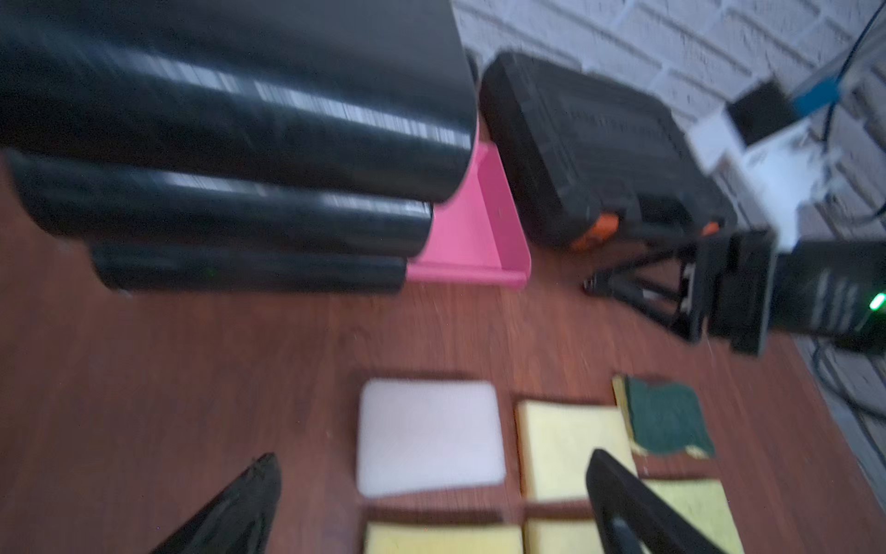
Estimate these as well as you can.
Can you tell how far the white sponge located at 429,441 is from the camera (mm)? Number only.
232
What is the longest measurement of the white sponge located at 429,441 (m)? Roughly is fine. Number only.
0.11
